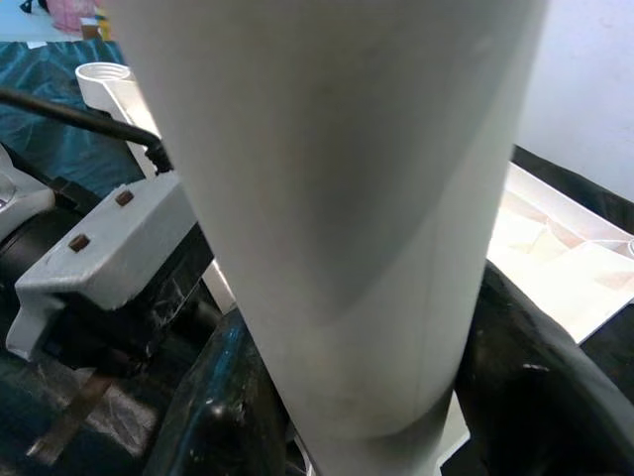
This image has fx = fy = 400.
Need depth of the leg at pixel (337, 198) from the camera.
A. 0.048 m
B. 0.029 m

A

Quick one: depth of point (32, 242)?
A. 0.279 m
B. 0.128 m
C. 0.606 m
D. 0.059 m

B

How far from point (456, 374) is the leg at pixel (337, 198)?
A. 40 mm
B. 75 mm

A

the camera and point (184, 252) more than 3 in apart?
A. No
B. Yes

B

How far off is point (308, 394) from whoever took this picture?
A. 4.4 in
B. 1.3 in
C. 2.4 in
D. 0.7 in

C

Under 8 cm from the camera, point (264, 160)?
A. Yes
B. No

A

